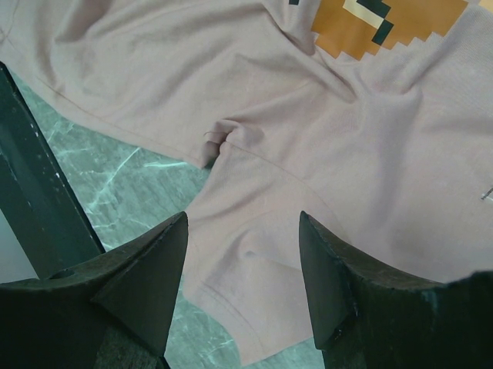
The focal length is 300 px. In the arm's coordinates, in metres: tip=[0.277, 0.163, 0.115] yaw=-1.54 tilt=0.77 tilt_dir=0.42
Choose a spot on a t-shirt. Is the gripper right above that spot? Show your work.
T-shirt: pixel (340, 111)
Going straight down, the gripper lands at: (291, 186)
Offset right in the picture ≈ 0.036 m
Offset up in the picture ≈ 0.058 m
Picture right, in the arm's axes = (cos(yaw), sin(yaw)) = (cos(-1.54), sin(-1.54)) = (0.031, -1.000)
Picture up, in the arm's axes = (-sin(yaw), cos(yaw)) = (1.000, 0.031)
Move = offset right × picture right + offset up × picture up = 0.036 × (0.031, -1.000) + 0.058 × (1.000, 0.031) = (0.059, -0.034) m
Goal = tip + move = (0.277, 0.163) + (0.059, -0.034) = (0.336, 0.129) m
Distance to move = √(0.059² + (-0.034)²) = 0.068 m
Lined up (within 0.02 m)? 0.068 ≥ 0.02, so no
